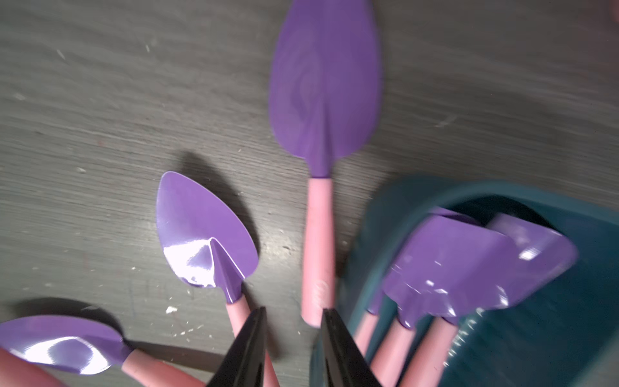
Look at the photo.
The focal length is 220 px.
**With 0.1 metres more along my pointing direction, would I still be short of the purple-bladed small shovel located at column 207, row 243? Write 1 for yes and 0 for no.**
0

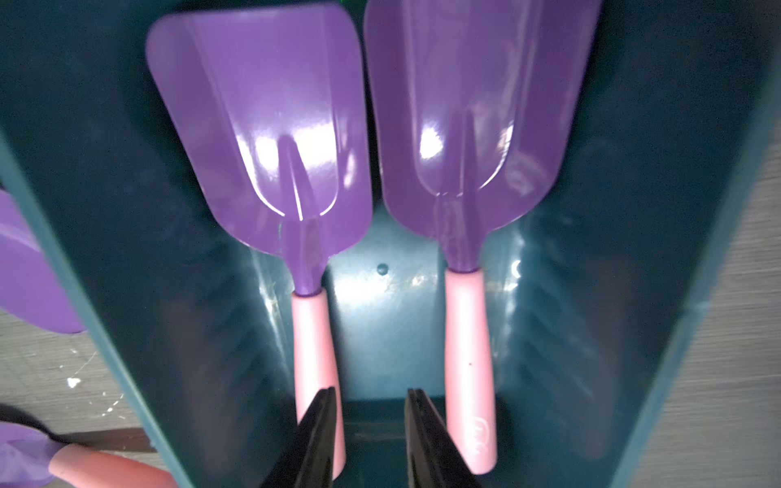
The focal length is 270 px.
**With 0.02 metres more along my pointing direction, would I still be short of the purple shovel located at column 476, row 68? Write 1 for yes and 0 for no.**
1

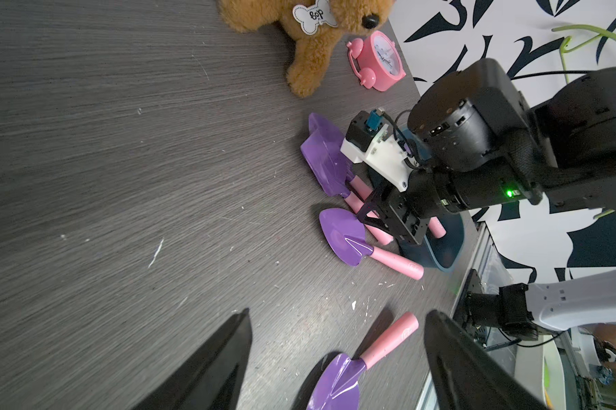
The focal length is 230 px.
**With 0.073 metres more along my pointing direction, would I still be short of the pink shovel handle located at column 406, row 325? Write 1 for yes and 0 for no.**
1

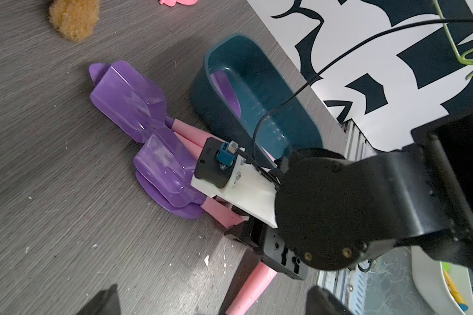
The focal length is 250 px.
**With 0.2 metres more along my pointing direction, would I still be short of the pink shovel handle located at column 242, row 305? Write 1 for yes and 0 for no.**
0

